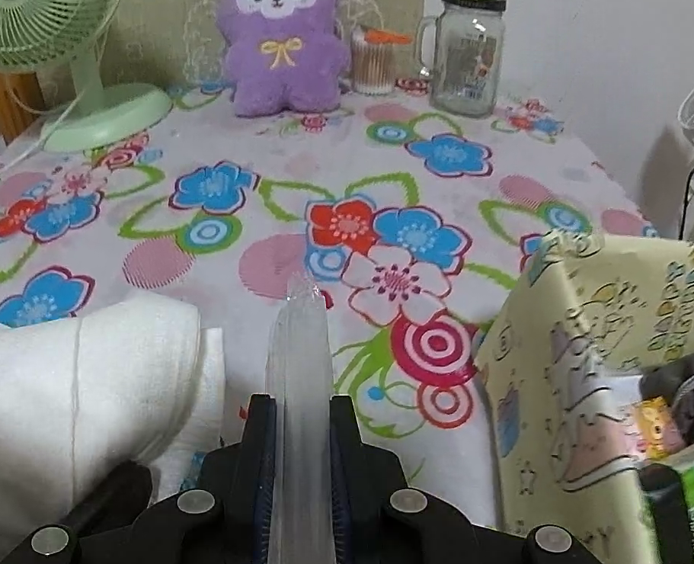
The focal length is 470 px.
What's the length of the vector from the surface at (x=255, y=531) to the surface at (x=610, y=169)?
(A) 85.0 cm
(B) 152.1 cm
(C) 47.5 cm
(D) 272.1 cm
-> (A) 85.0 cm
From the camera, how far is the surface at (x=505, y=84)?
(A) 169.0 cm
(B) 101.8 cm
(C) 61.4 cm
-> (C) 61.4 cm
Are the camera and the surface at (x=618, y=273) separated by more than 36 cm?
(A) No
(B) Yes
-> (A) No
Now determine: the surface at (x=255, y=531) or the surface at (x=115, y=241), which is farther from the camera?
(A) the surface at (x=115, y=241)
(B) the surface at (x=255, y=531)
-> (A) the surface at (x=115, y=241)
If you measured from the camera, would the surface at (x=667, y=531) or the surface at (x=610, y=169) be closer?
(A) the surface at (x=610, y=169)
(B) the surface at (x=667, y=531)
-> (B) the surface at (x=667, y=531)
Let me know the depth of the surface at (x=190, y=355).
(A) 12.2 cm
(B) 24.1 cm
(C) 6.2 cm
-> (A) 12.2 cm
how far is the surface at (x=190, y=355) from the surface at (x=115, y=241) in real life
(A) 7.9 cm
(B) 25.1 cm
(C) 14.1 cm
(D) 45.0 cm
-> (B) 25.1 cm
